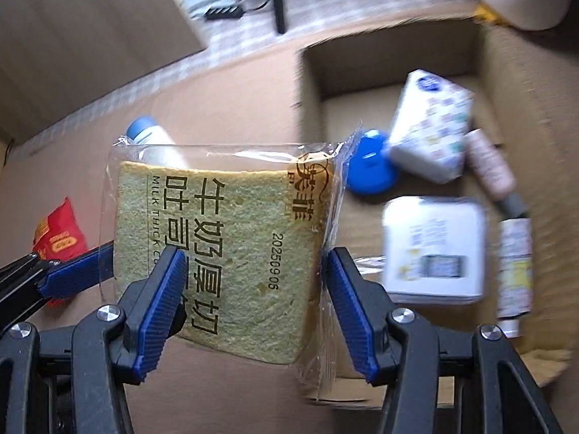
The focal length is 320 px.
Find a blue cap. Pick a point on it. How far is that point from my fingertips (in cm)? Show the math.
Where the fingertips would meet: at (254, 259), depth ~ 12.9 cm
Blue cap: at (371, 174), depth ~ 22.1 cm
Forward = object depth - fingertip depth = 22.1 - 12.9 = 9.2 cm
Right of the fingertips ~ 8.7 cm
Down from the fingertips ~ -3.6 cm
Straight-line distance = sqrt(forward**2 + right**2 + down**2) = sqrt(9.2**2 + 8.7**2 + (-3.6)**2) = 13.2 cm
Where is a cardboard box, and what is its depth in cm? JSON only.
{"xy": [354, 77], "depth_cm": 26.3}
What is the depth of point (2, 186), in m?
0.578
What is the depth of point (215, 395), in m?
0.212
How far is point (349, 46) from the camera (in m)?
0.237
